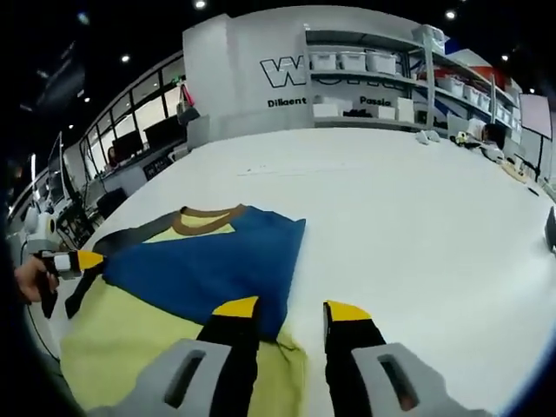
The range from the camera to the point at (377, 215) is 24.0 cm.
Depth comparison of the point at (417, 299) and the point at (301, 74): the farther is the point at (301, 74).
The camera's distance to the point at (177, 314) comes out to 14.4 cm.
The estimated depth of the point at (423, 254) from the camera is 17.0 cm.
The vector from the point at (162, 155) to the point at (177, 314) has a length of 229.9 cm.
